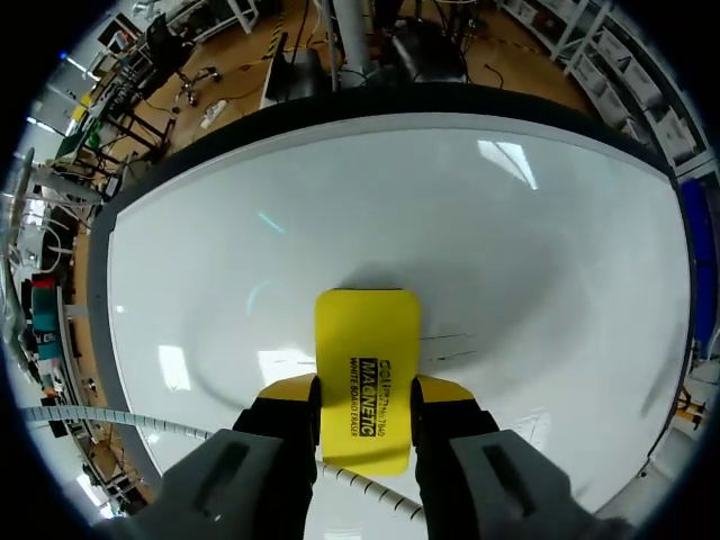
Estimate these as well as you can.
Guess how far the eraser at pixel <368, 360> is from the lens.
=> Roughly 10.3 cm.
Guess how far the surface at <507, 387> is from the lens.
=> Roughly 12.2 cm.
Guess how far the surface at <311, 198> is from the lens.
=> Roughly 14.2 cm.
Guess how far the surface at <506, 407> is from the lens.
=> Roughly 12.0 cm.
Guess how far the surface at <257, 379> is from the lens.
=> Roughly 13.8 cm.
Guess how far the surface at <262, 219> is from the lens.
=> Roughly 14.5 cm.
